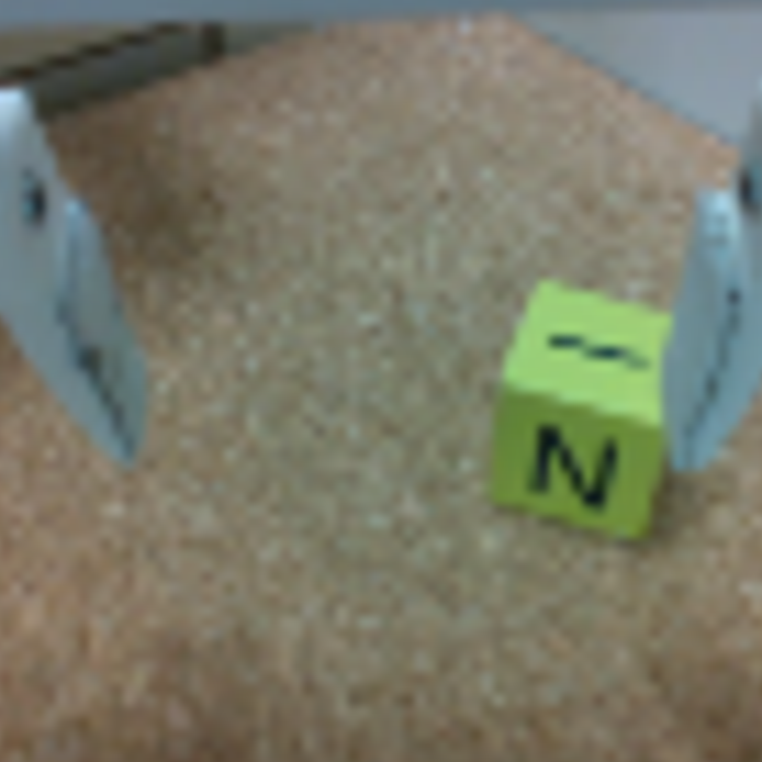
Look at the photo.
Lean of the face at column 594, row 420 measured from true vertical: 5°
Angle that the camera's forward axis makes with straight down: 46°
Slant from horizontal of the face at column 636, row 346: 2°
